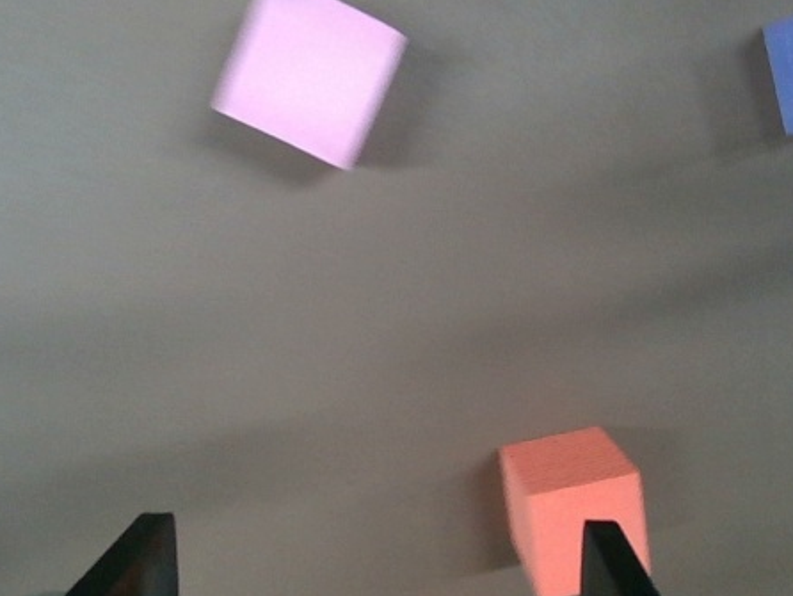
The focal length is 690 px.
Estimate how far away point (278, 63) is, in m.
0.284
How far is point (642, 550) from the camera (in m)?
0.351
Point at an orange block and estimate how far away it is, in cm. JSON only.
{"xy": [569, 479], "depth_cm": 34.9}
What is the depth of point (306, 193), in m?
0.356
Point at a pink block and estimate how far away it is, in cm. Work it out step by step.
Pixel: (308, 70)
Edges: (276, 136), (339, 3)
Apparent size = sqrt((339 - 276)**2 + (136 - 3)**2) = 147 px
Actual size ~ 6.1 cm
Distance from the camera = focal length * actual size / apparent size = 690 * 6.1 / 147 = 28.6 cm
